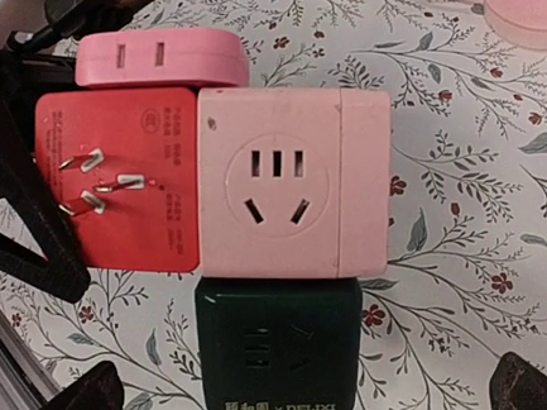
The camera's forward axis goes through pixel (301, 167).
Operator: Estimate where the pink-white adapter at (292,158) is relative to the camera in 3D, returning x, y, z in metres with axes x right, y up, z forward.
Robot: (-0.003, 0.002, 0.127)
